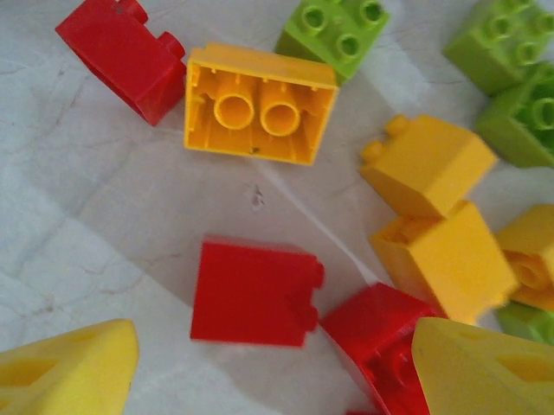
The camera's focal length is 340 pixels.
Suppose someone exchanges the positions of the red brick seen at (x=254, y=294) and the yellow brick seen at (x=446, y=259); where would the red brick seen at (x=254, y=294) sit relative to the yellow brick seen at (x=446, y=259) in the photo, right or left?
right

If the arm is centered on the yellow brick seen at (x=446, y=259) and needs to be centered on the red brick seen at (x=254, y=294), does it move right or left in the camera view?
left

